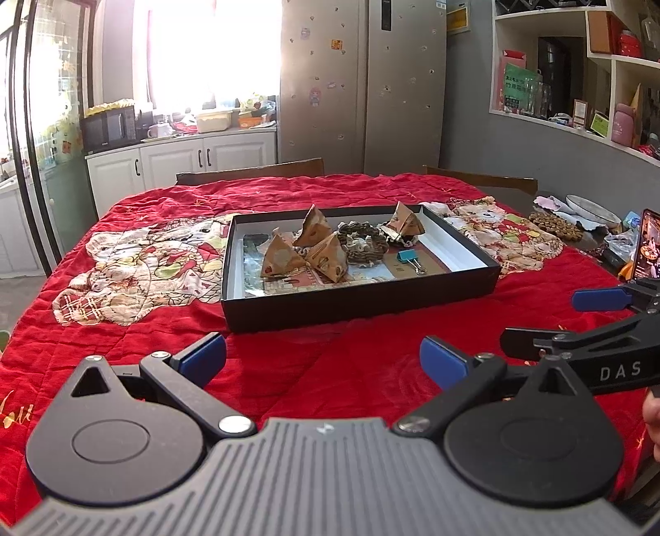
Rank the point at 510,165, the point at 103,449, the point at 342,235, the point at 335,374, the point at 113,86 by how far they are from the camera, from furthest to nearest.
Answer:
1. the point at 113,86
2. the point at 510,165
3. the point at 342,235
4. the point at 335,374
5. the point at 103,449

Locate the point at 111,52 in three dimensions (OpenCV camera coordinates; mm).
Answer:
(-1653, -1607, 1489)

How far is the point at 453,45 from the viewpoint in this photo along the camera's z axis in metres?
1.345

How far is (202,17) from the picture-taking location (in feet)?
5.269

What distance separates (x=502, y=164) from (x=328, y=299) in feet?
4.393

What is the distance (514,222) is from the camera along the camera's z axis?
0.558 metres

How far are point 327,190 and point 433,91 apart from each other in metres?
1.248

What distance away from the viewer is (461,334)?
290 mm

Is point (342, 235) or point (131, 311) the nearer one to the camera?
point (131, 311)

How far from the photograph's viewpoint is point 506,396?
0.079 meters

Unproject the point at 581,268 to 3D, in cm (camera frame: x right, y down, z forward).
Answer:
(44.7, 1.1, 40.1)

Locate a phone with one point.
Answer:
(648, 252)

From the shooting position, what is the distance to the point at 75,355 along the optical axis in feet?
0.767

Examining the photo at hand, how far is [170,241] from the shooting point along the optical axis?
465 millimetres

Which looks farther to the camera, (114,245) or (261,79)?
(261,79)

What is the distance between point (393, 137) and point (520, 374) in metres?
1.660

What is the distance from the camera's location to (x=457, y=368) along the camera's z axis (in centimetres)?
10.1

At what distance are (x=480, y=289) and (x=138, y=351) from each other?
15.21 inches
